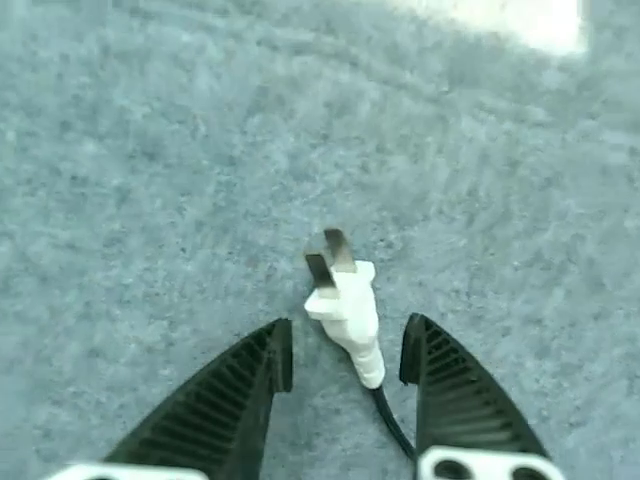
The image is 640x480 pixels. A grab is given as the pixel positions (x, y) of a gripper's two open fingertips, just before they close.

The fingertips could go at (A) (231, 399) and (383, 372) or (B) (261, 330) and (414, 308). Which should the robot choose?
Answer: B

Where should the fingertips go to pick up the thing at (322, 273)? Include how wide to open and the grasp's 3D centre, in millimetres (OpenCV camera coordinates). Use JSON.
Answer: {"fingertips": [[257, 328], [417, 300]], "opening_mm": 54, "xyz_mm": [3, 24, 148]}

